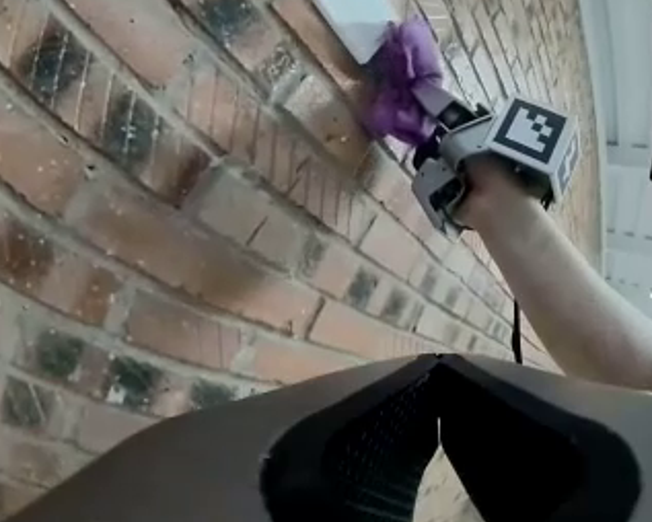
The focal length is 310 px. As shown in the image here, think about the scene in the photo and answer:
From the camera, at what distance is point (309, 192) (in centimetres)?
31.6

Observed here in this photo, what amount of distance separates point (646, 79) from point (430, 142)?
1.57m

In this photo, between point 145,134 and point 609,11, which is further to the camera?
point 609,11

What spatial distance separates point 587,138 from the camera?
0.89 m

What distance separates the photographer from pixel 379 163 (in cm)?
35.2

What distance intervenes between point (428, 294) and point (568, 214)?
33.18 inches

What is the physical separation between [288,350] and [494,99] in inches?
20.48

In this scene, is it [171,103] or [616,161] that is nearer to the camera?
[171,103]

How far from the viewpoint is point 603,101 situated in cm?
101.9

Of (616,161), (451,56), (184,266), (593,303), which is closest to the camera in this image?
(593,303)

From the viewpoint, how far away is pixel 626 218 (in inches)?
61.60

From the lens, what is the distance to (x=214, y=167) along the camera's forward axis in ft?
0.85

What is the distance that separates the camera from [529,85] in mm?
511

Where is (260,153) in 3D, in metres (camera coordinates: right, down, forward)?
(-0.062, -0.094, 0.277)

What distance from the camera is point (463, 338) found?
2.030 feet

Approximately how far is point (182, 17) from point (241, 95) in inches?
3.17

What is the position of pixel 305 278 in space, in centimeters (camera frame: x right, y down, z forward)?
(-2.2, 1.9, 34.6)

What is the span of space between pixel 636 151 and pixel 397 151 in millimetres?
1856

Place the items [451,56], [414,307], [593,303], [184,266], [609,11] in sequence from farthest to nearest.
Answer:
[609,11], [414,307], [451,56], [184,266], [593,303]

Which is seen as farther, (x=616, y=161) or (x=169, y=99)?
(x=616, y=161)

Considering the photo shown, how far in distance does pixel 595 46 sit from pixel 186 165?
1552 millimetres

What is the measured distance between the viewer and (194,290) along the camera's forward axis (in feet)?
0.94

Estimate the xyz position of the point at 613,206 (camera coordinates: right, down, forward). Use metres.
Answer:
(2.002, -0.292, 1.557)
